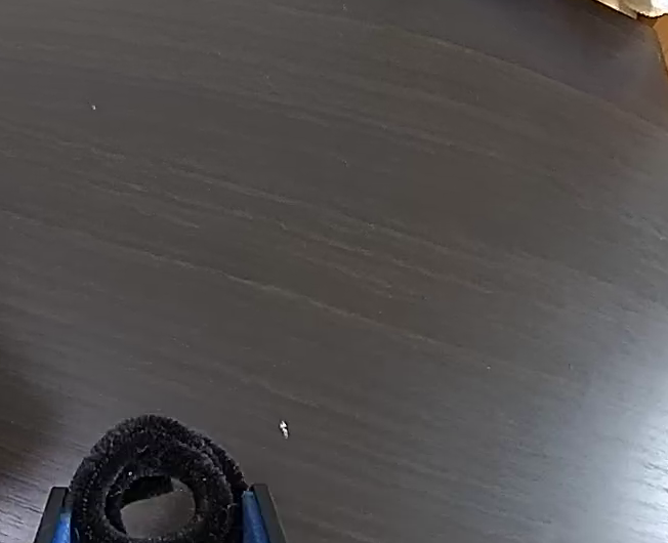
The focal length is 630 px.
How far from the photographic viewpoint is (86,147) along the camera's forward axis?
200mm

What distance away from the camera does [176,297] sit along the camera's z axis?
0.595 feet

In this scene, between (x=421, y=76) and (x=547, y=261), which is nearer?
(x=547, y=261)

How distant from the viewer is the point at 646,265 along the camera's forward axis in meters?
0.22

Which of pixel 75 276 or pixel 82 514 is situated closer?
pixel 82 514

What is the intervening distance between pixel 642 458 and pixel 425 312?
0.09m

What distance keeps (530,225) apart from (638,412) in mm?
74

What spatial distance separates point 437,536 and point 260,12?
20.4 centimetres

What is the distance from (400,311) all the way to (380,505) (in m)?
0.06

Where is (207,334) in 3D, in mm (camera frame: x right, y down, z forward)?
(-36, 18, 178)

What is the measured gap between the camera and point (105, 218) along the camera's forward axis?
189mm

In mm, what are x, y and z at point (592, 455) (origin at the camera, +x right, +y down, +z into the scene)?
(86, 54, 185)

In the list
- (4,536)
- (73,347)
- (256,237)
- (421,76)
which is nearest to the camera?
(4,536)

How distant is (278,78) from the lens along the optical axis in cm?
22.8

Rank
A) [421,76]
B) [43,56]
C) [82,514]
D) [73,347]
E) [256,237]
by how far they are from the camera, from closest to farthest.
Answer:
[82,514], [73,347], [256,237], [43,56], [421,76]

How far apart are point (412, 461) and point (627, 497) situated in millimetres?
79

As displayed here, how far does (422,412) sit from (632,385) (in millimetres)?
82

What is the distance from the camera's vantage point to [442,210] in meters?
0.21

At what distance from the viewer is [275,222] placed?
7.84 inches

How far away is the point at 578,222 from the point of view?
0.739ft

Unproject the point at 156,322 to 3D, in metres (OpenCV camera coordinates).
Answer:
(-0.051, 0.014, 0.177)

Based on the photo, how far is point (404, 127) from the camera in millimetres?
228

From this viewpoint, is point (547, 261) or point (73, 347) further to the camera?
point (547, 261)
